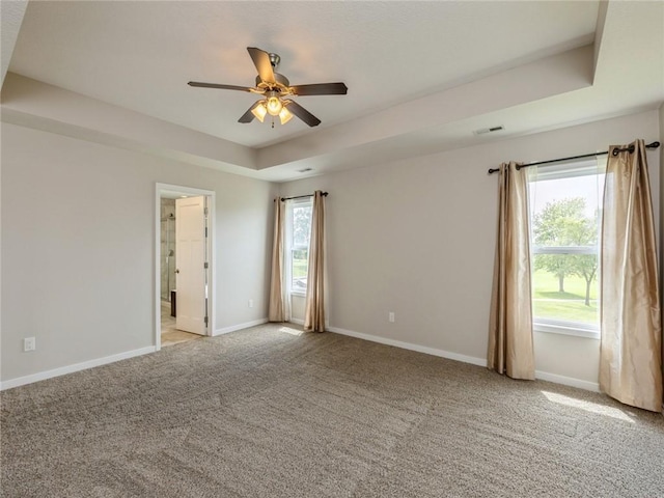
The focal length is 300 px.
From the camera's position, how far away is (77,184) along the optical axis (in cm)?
334

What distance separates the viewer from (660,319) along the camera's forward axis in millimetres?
2518

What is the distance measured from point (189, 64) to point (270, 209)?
3.16 m

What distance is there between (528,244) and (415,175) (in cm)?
159

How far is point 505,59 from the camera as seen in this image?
8.05ft

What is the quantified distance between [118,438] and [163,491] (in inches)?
29.4

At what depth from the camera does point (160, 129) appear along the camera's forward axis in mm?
3570

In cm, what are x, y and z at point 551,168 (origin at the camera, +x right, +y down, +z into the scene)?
(228, -84, 315)

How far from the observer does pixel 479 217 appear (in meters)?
3.56

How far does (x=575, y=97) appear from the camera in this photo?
246 cm

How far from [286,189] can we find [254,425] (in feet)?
13.3

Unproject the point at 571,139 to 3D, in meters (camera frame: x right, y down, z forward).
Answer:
(2.39, -1.10, 3.03)

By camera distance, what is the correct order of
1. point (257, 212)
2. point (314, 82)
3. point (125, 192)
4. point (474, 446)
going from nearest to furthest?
point (474, 446) < point (314, 82) < point (125, 192) < point (257, 212)

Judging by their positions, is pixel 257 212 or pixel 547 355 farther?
pixel 257 212

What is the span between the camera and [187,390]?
2.91 meters

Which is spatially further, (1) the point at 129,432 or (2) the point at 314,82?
(2) the point at 314,82

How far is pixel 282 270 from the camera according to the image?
18.0ft

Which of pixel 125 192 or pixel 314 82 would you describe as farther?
pixel 125 192

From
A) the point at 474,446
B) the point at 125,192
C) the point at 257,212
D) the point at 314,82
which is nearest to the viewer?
the point at 474,446

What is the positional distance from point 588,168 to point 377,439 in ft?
10.5

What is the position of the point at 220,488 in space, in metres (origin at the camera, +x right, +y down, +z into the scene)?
(-0.64, 1.37, 1.73)

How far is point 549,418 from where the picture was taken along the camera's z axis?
8.01ft

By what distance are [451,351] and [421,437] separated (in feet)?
5.79
